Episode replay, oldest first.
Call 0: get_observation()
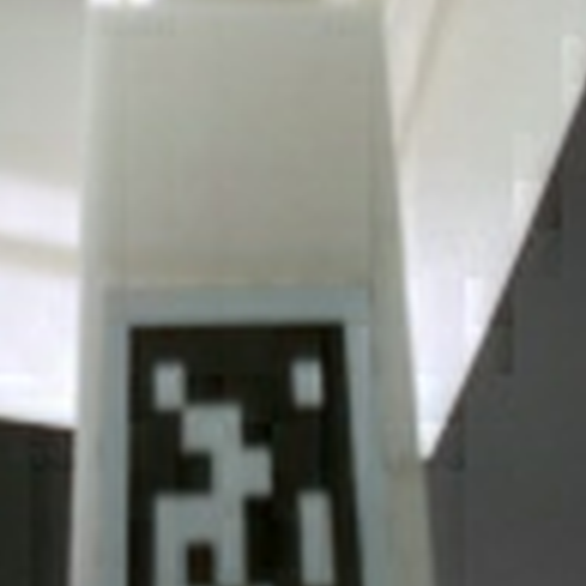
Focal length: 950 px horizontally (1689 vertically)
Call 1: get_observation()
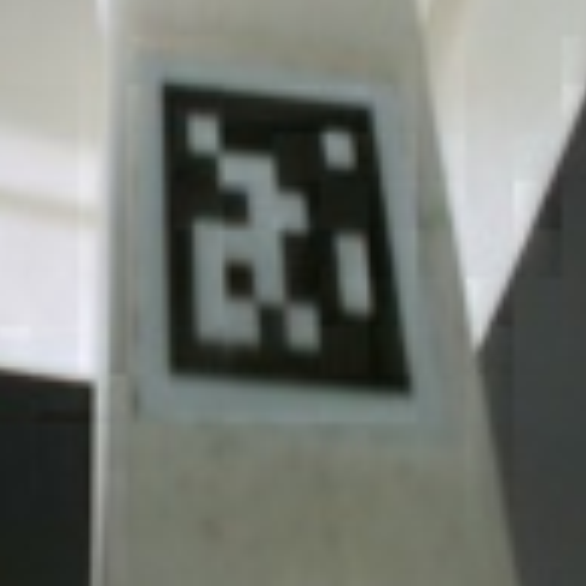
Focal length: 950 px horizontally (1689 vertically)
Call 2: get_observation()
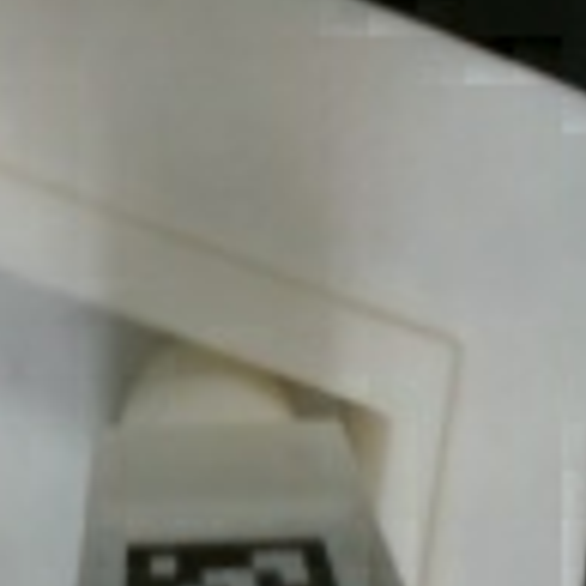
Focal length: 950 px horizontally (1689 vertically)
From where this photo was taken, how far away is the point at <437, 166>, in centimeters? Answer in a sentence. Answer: The depth is 12.4 centimeters.
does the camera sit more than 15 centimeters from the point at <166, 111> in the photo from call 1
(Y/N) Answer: N
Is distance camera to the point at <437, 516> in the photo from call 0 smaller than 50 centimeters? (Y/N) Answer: Y
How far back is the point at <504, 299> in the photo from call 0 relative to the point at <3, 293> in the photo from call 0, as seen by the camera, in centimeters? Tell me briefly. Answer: by 6.1 centimeters
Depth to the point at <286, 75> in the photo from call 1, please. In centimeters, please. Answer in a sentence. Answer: The depth is 9.3 centimeters.
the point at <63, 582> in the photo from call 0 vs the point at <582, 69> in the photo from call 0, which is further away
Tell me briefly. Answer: The point at <63, 582> in the photo from call 0.
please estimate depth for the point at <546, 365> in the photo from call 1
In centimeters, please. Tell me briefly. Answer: Looks like 21.0 centimeters.
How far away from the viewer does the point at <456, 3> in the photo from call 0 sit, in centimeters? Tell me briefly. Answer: Maybe 12.3 centimeters.
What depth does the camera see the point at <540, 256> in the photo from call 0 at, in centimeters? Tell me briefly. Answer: Approximately 19.1 centimeters.
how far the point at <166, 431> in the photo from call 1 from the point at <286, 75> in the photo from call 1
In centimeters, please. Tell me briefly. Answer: Best guess: 2.8 centimeters.
